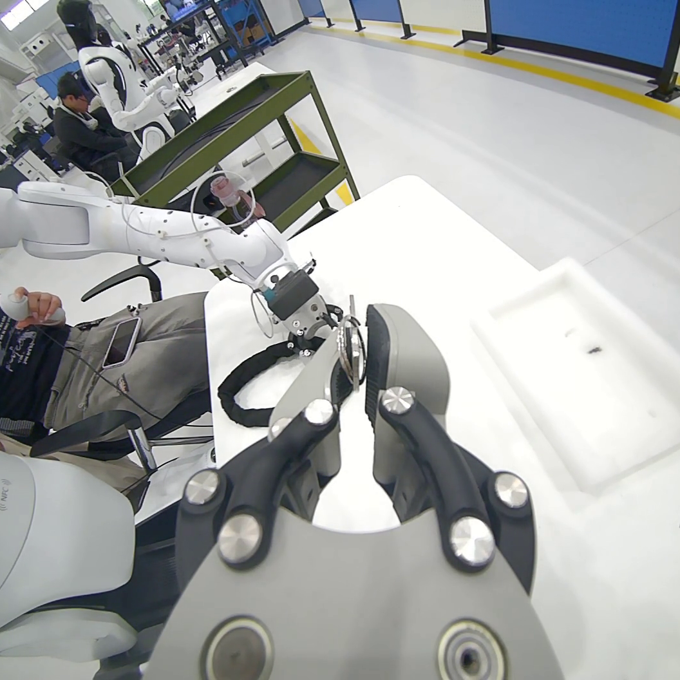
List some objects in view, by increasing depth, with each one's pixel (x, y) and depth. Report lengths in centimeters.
1. black office chair: [147, 599], 61.7 cm
2. smartphone: [121, 346], 78.6 cm
3. green metal cart: [305, 179], 128.7 cm
4. blue partition panel: [639, 31], 142.3 cm
5. black office chair: [107, 166], 237.0 cm

